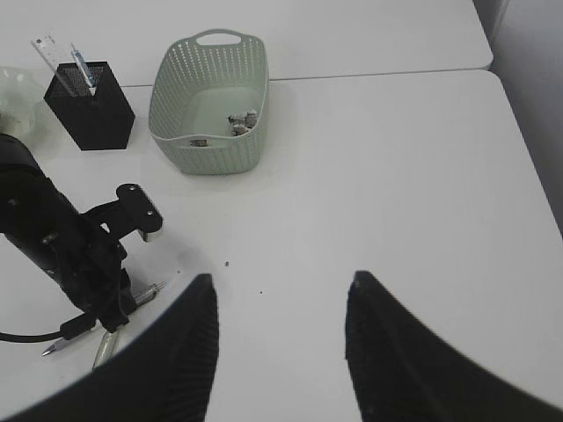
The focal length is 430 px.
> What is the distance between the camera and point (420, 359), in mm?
76 mm.
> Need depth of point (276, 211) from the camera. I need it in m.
0.578 m.
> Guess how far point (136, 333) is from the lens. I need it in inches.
19.8 in.
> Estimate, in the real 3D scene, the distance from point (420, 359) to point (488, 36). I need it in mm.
856 mm.
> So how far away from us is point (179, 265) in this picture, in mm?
546 mm.
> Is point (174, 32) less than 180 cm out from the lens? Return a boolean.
True
